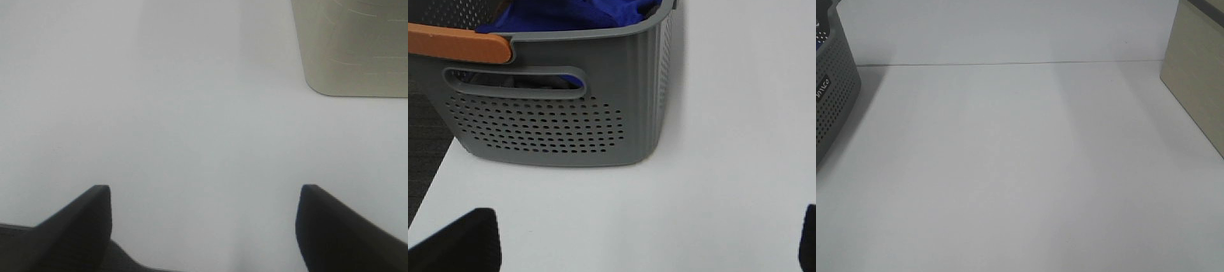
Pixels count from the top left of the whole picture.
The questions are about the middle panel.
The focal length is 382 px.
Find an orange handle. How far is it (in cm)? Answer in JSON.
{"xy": [450, 40], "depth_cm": 28.8}
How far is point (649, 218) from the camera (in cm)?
39.6
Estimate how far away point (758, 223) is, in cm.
39.2
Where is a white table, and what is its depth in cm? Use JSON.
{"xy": [777, 103], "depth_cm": 50.1}
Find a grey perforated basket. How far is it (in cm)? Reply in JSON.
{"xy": [559, 120], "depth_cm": 36.5}
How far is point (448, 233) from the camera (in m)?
0.097
